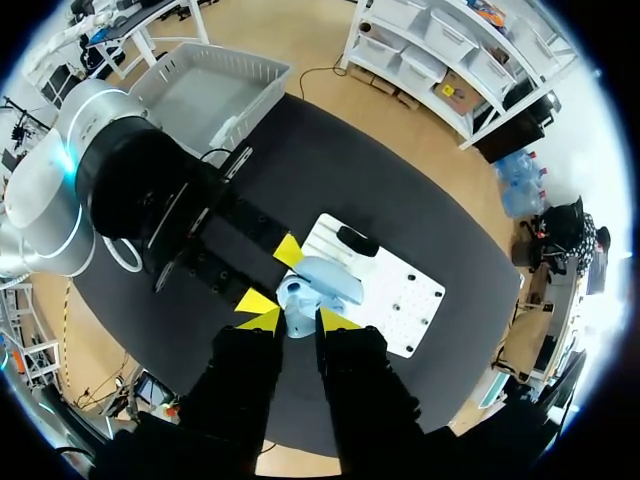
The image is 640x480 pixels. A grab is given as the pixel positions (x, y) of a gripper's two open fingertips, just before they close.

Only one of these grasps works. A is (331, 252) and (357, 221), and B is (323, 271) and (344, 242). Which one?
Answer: A

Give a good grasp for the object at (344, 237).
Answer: [[346, 255], [360, 230]]

